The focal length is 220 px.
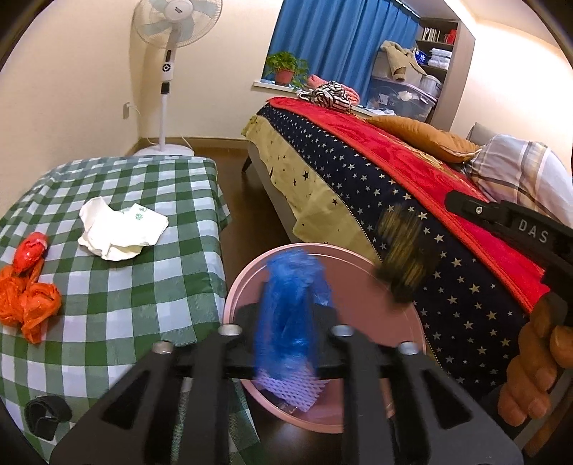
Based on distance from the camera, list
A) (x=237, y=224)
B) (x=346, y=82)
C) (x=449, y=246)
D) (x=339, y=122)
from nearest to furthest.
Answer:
(x=449, y=246) → (x=339, y=122) → (x=237, y=224) → (x=346, y=82)

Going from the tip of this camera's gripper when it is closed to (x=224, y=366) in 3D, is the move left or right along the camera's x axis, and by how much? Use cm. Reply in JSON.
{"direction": "left", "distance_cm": 2.0}

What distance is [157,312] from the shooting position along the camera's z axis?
0.568ft

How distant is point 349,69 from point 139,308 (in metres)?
2.546

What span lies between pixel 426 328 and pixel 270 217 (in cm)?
83.0

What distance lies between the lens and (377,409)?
41 millimetres

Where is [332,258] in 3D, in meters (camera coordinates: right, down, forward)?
(0.068, 0.037, 0.327)

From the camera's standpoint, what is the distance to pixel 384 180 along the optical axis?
31.7 cm

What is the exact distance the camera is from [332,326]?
0.083 m

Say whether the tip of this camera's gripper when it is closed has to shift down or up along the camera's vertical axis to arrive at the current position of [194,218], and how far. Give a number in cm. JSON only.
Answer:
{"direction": "up", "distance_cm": 5.6}

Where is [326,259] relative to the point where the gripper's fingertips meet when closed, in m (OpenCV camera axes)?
(0.060, 0.004, 0.197)

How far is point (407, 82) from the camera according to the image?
157.1cm

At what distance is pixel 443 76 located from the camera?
1506mm

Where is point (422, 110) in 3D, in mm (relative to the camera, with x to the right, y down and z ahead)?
(1412, -1282, 1712)

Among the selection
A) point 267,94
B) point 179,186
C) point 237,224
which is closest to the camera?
point 179,186

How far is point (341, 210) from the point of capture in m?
0.404

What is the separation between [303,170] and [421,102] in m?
2.093

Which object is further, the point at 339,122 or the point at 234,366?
the point at 339,122

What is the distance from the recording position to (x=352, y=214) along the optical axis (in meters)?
0.374

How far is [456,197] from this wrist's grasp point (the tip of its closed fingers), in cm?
15.0

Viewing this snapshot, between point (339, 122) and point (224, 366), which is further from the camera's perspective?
point (339, 122)

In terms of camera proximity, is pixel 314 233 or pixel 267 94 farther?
pixel 267 94

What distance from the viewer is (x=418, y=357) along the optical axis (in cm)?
6.0

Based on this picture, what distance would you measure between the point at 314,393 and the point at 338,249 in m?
0.270

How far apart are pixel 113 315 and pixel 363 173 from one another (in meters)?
0.403

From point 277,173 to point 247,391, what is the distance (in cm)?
61.7

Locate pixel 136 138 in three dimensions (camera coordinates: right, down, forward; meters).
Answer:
(-0.972, -0.617, 1.094)
